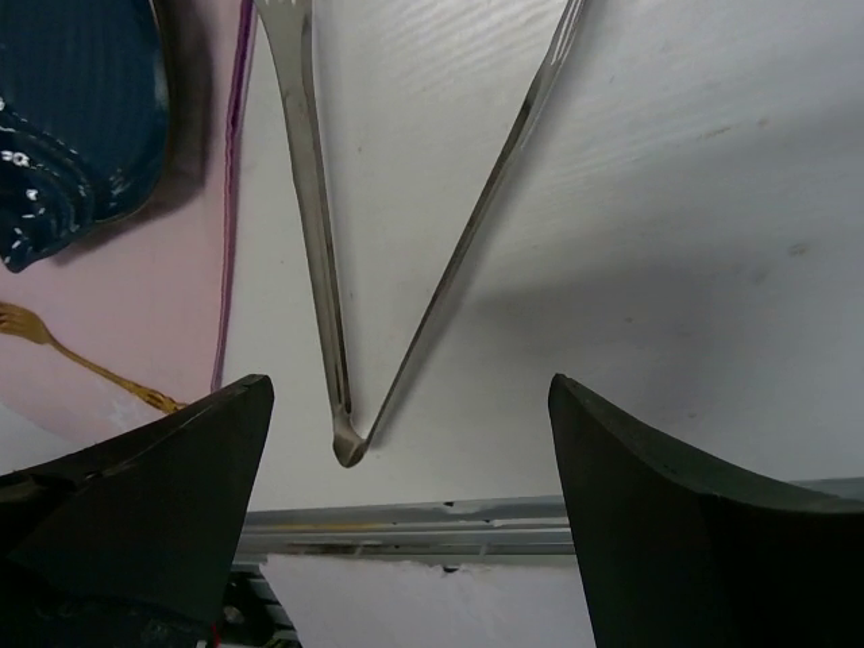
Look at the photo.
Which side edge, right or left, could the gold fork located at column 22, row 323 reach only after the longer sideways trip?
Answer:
right
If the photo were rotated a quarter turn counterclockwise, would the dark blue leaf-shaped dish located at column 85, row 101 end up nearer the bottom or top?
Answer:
bottom
